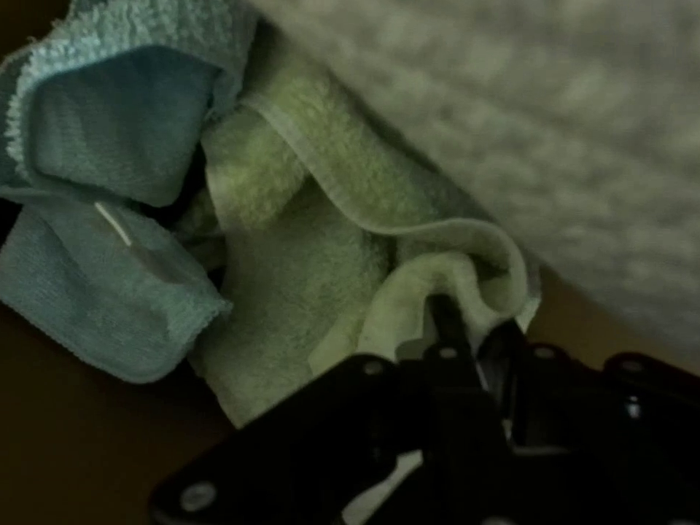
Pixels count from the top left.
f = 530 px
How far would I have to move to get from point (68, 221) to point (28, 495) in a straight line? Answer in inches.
4.1 inches
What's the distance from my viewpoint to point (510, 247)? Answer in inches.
6.0 inches
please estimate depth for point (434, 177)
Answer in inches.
6.6 inches
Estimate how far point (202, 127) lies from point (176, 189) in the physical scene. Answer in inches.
0.9 inches
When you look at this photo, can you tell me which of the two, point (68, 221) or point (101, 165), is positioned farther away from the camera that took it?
point (68, 221)
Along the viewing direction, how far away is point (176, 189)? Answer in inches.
7.6 inches
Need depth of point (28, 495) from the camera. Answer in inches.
6.6 inches
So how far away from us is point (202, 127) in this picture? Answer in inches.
7.5 inches
